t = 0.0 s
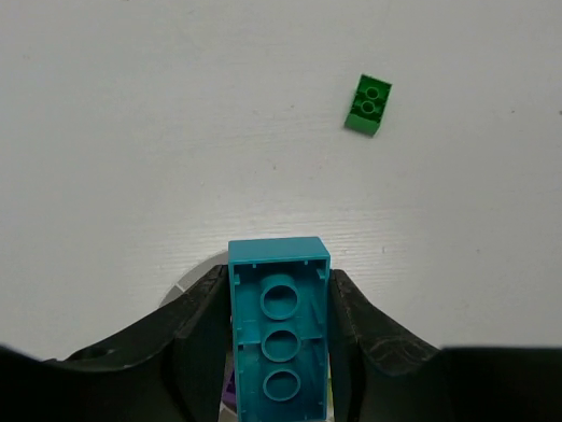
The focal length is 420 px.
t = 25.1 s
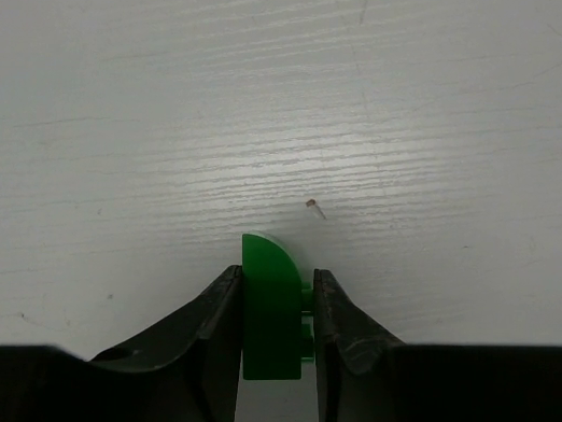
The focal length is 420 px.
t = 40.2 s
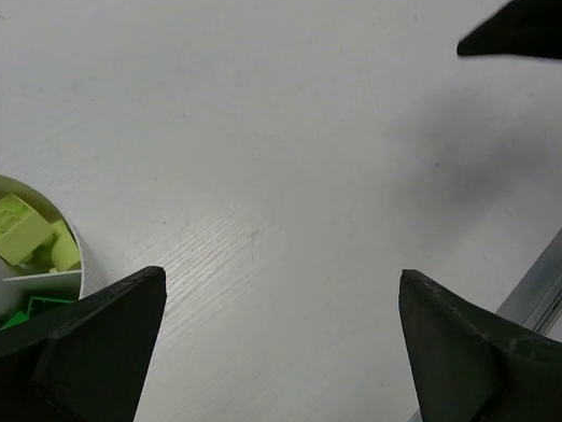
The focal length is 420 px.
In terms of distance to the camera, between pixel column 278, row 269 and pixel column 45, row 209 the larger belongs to pixel column 278, row 269.
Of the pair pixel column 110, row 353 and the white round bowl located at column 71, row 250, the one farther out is the white round bowl located at column 71, row 250.
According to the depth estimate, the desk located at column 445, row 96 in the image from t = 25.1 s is 16.3 cm from the camera.
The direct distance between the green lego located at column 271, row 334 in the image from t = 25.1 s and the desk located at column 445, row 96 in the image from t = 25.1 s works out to 11.1 cm.
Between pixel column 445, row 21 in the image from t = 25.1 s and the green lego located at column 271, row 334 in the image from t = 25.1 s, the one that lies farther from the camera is pixel column 445, row 21 in the image from t = 25.1 s.
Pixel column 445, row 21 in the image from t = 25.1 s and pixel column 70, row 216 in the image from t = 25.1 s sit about 16.6 cm from each other.
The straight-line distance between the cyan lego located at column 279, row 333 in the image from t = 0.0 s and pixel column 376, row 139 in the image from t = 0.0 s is 30.7 cm.
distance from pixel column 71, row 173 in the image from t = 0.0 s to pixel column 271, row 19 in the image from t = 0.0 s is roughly 25.1 cm
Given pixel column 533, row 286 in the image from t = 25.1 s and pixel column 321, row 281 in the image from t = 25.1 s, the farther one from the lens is pixel column 533, row 286 in the image from t = 25.1 s.
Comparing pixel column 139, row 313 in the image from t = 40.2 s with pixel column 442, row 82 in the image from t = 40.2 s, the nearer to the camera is pixel column 139, row 313 in the image from t = 40.2 s.
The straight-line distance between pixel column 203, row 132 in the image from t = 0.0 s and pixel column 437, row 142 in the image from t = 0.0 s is 22.8 cm.
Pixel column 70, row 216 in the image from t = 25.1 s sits 17.0 cm from the camera.
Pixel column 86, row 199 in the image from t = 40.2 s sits 36.1 cm from the camera.
